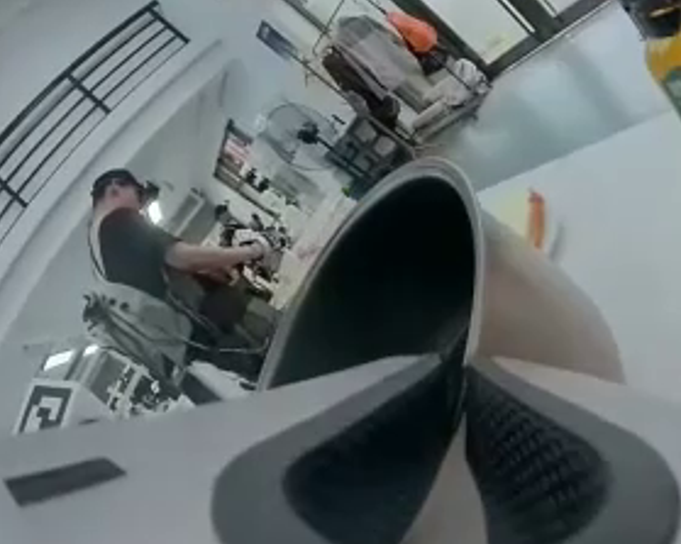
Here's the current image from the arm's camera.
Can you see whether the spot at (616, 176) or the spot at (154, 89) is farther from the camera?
Looks like the spot at (154, 89).
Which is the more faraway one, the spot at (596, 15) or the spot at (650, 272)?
The spot at (596, 15), it's more distant.
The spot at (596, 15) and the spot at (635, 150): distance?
My estimate is 2679 mm.
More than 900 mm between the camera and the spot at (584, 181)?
no
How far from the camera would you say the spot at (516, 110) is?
The depth is 2232 mm.
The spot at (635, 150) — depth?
I'd estimate 297 mm.
